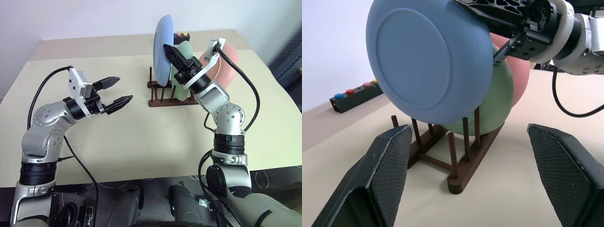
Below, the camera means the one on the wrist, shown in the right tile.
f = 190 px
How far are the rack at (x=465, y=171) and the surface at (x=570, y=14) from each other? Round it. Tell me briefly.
Looks like 22 centimeters.
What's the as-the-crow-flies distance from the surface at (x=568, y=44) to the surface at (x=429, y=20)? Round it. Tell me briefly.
Close to 15 centimeters.
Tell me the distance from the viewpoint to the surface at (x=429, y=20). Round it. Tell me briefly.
Estimated at 17 centimeters.
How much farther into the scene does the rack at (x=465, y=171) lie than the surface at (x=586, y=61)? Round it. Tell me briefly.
Roughly 6 centimeters.
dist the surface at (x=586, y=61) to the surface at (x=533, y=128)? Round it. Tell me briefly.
About 17 centimeters.
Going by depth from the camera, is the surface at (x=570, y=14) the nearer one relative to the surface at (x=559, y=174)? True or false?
False
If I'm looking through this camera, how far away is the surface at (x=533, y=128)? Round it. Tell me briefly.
Looks like 10 centimeters.
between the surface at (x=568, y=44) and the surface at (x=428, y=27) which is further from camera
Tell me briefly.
The more distant is the surface at (x=568, y=44).
